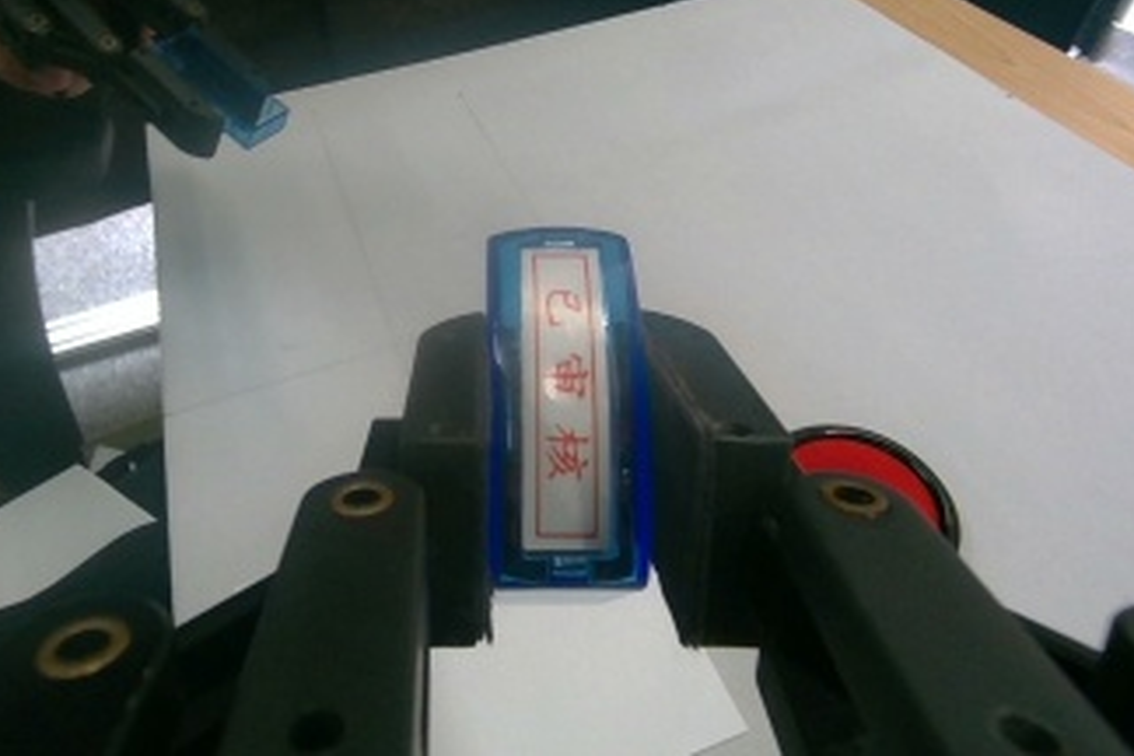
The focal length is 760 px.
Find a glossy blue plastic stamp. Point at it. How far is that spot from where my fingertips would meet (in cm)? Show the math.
Where the fingertips would meet: at (552, 379), depth ≈ 11.2 cm
Glossy blue plastic stamp: at (568, 467), depth ≈ 9.2 cm
Ahead = object depth - fingertip depth = 9.2 - 11.2 = -2.0 cm
Right of the fingertips ≈ 0.0 cm
Down from the fingertips ≈ 1.0 cm
Straight-line distance = sqrt(ahead^2 + right^2 + down^2) = sqrt((-2.0)^2 + 0.0^2 + 1.0^2) = 2.2 cm
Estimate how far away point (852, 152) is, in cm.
42.1
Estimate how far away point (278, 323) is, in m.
0.369
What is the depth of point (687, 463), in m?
0.080
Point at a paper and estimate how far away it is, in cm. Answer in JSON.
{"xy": [33, 540], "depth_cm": 34.0}
